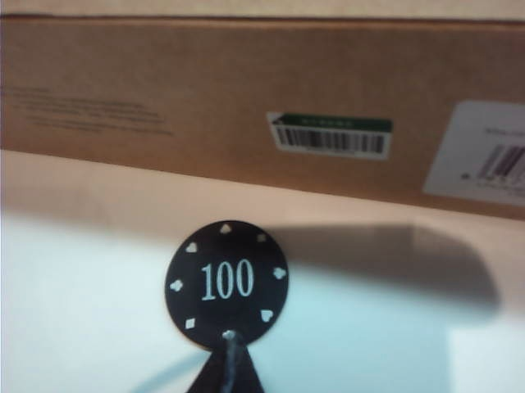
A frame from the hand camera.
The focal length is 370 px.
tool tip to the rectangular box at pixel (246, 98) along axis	2.2 centimeters
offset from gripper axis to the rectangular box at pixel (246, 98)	0.4 centimeters to the right / 5.6 centimeters up
